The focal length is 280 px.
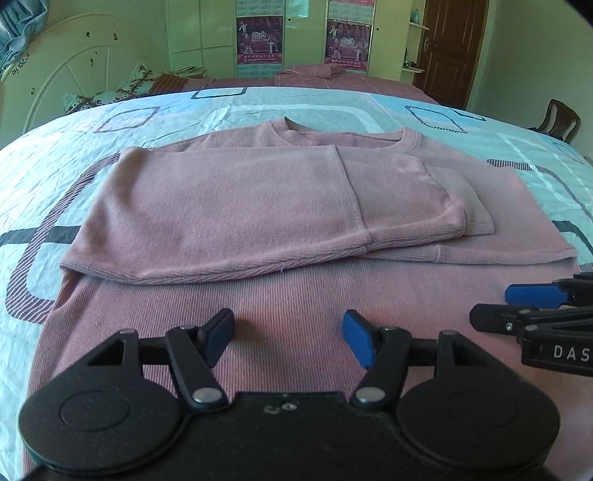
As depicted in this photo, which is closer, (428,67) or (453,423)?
(453,423)

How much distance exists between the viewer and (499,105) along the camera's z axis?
207.0cm

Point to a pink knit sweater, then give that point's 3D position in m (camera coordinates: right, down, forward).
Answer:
(230,207), at (-0.047, -0.036, 0.215)

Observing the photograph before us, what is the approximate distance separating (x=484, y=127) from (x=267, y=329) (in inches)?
24.27

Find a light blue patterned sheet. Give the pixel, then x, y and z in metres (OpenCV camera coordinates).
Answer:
(259, 104), at (-0.050, -0.243, 0.407)

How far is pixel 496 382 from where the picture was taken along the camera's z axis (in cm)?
5.3

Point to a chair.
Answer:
(556, 120)

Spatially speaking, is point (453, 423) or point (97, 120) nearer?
point (453, 423)

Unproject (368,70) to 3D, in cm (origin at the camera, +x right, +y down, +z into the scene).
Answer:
(70.2, -161.6, 200.3)

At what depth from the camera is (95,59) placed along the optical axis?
85.9 cm

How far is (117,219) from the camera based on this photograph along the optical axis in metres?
0.20

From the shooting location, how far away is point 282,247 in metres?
0.19

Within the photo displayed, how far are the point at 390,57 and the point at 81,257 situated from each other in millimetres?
2680

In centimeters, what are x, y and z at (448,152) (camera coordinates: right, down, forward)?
(21.6, -13.5, 31.5)

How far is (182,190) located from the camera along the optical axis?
22.9cm

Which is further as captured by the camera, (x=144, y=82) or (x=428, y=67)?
(x=428, y=67)

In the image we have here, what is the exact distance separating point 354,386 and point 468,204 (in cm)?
19.3

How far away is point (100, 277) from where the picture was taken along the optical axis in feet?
0.52

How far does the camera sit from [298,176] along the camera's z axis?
236mm

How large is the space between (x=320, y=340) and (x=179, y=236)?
4.86 inches
